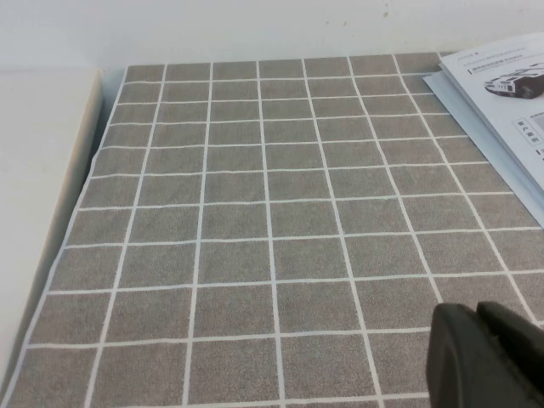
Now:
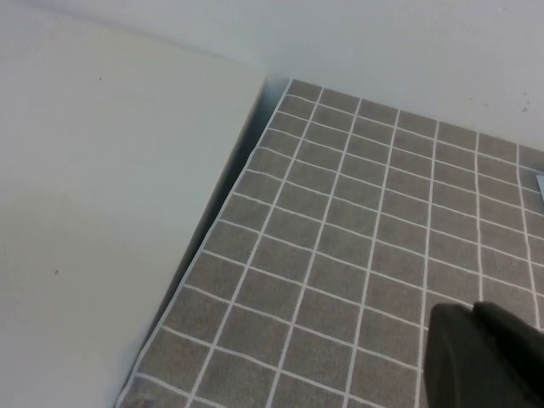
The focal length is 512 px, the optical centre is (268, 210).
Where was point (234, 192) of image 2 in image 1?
[79, 209]
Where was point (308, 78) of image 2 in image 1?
[146, 60]
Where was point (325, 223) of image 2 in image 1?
[205, 204]
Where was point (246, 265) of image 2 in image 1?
[112, 290]
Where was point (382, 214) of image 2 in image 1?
[269, 172]
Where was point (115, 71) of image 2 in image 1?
out of view
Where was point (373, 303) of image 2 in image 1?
[286, 274]
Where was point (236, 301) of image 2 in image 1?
[107, 340]
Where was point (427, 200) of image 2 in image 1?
[315, 140]
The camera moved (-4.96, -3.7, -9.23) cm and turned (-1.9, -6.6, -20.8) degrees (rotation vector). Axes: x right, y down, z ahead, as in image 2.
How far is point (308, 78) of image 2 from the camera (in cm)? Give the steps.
Same point in image 1: (146, 60)
Lens distortion: small
Without the rotation = (146, 60) rotated by (1.9, 6.6, 20.8) degrees = (268, 21)
Parallax in y = 21 − 78 = -57 px
Pixels from centre = 21 − 210 = -189 px
Depth = (focal length × move down − pixels from centre × move ahead) ÷ parallax = (512 × (-3.7) − (-189) × (-9.23)) ÷ (-57) = (-1894.4 − 1744.47) ÷ (-57) = -3638.87 ÷ (-57) = 63.8 cm
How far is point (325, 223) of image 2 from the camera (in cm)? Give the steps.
Same point in image 1: (205, 204)
Lens distortion: small
Without the rotation = (205, 204) rotated by (1.9, 6.6, 20.8) degrees = (272, 176)
Parallax in x = 272 − 325 = -53 px
Pixels from centre = 272 − 268 = 4 px
Depth = (focal length × move right − pixels from centre × move ahead) ÷ parallax = (512 × (-4.96) − 4 × (-9.23)) ÷ (-53) = (-2539.52 − (-36.92)) ÷ (-53) = -2502.6 ÷ (-53) = 47.2 cm
